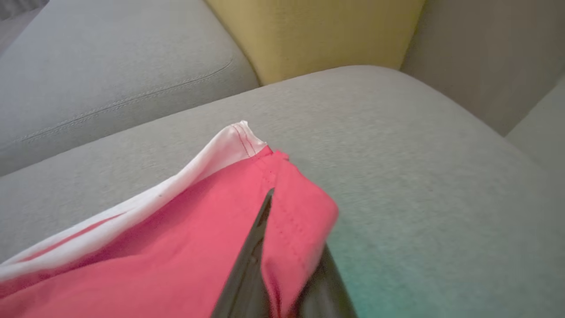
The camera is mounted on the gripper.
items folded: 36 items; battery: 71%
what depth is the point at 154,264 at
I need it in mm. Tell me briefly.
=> Maybe 127 mm.
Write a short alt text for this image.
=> A gripper holding pinkish-red and white fabric over grey upholstery.
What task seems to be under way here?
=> Picking up or handling a piece of cloth
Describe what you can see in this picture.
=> A dark gripper is pinching a pinkish-red piece of fabric with white trim above a grey couch-like surface, with a mustard-yellow cushion or panel behind it.
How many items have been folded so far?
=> 36 items
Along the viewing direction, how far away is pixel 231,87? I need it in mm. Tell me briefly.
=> It's 396 mm away.
